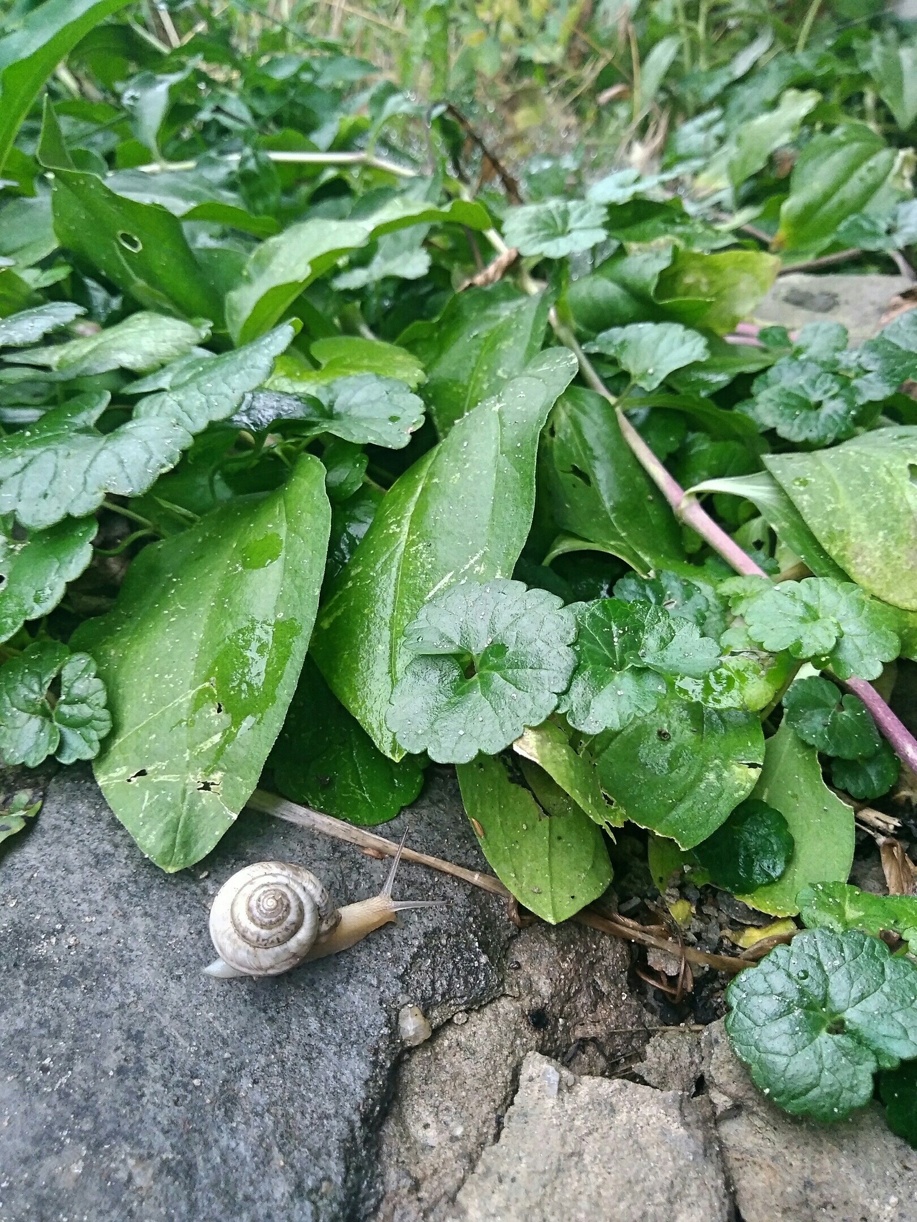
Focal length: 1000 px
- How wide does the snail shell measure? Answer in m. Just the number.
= 0.015
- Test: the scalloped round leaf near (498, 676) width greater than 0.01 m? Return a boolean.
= true
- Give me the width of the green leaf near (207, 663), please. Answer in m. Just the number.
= 0.030
